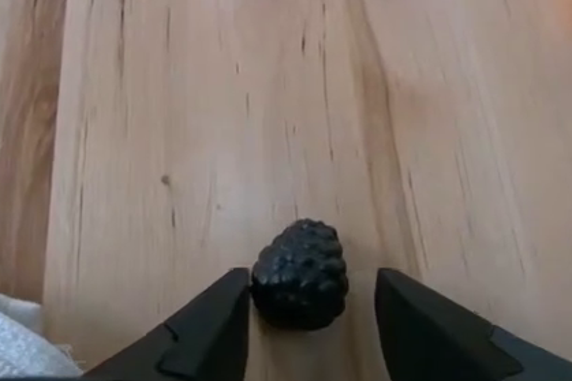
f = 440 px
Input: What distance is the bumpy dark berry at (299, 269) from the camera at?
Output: I'd estimate 10.4cm.
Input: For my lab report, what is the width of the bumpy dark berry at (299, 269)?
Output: That'd be about 2.2cm.
